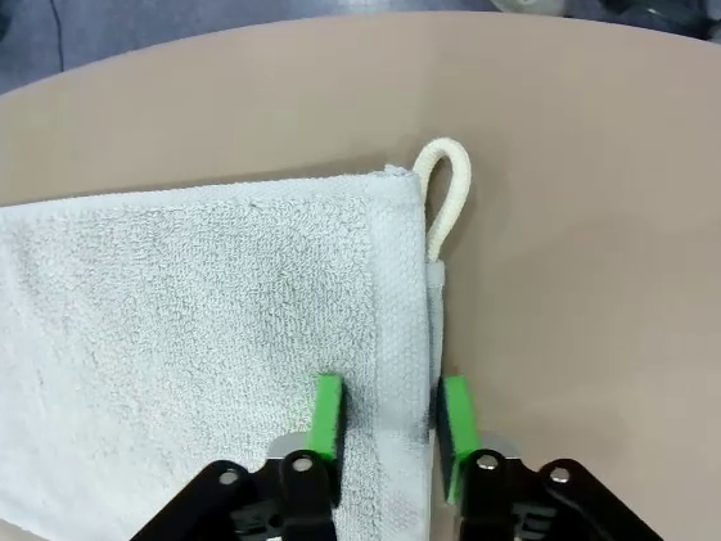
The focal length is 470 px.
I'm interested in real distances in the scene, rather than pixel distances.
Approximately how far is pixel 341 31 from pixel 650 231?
0.118 meters

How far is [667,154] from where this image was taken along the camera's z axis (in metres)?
0.125

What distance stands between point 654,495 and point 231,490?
171 mm

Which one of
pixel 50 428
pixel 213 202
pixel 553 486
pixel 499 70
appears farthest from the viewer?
pixel 50 428

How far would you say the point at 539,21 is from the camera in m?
0.123

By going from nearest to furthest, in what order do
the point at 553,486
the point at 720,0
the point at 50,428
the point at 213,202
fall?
the point at 553,486 < the point at 213,202 < the point at 50,428 < the point at 720,0

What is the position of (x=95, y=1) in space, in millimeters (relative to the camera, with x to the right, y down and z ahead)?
(-742, -749, 993)

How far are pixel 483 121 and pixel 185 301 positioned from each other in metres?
0.117

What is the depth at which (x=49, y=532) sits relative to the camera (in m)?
0.214

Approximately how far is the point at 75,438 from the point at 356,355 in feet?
0.493

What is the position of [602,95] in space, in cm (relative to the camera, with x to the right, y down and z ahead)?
(7.5, -5.5, 12.5)

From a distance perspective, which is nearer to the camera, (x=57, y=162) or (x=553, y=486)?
(x=553, y=486)

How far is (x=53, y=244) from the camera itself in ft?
0.533

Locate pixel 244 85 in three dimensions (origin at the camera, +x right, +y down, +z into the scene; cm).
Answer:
(-3.8, -6.0, 14.0)

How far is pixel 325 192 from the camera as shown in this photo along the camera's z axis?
142 mm

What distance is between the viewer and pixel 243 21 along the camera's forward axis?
958 millimetres

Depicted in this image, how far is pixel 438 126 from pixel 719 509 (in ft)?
0.700

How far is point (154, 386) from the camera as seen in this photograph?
0.553 feet

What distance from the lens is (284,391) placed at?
16.0 centimetres

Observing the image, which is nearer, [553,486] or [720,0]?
[553,486]

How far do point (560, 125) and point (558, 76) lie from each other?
0.016m

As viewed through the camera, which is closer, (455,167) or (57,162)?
(455,167)

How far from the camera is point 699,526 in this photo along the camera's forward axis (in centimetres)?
15.4
